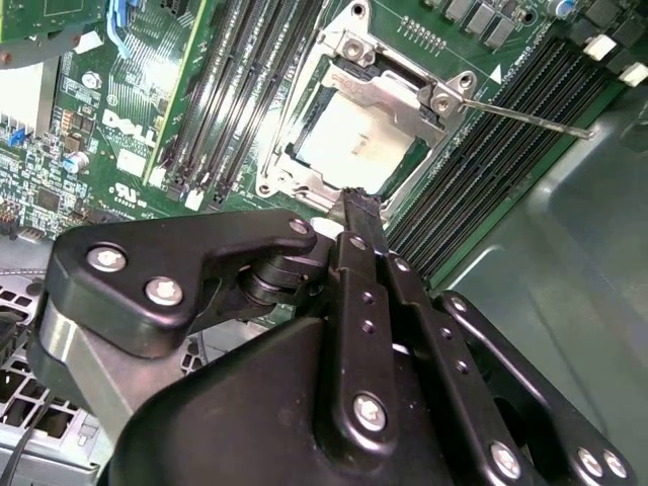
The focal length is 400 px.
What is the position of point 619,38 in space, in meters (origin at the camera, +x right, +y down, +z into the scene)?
(0.121, -0.082, 0.162)

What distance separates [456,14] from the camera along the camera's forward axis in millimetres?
156

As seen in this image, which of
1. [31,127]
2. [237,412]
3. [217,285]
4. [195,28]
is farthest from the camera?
[31,127]

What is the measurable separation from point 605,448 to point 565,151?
151mm

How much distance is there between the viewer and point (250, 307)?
0.108m

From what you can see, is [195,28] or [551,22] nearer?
[195,28]

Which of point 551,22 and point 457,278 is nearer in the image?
point 551,22

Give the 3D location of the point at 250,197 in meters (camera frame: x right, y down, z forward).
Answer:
(-0.039, -0.023, 0.214)

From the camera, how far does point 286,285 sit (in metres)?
0.111

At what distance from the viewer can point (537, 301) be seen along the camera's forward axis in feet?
0.574

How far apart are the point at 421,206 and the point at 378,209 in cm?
6.1

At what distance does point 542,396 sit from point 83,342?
9.8cm

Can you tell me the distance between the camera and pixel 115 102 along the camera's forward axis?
0.188 meters

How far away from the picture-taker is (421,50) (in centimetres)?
17.0

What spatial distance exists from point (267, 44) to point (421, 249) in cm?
13.2

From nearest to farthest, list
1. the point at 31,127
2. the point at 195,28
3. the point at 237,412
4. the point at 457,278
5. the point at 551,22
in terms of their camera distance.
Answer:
1. the point at 237,412
2. the point at 195,28
3. the point at 551,22
4. the point at 31,127
5. the point at 457,278

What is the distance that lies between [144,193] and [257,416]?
7.27 inches

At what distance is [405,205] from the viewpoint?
211mm

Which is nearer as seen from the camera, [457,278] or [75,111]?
[75,111]

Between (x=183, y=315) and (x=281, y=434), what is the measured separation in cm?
2.6

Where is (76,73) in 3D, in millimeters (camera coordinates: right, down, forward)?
(-112, -76, 181)

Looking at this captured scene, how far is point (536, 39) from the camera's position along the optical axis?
0.166 m

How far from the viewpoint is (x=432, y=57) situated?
0.564 feet
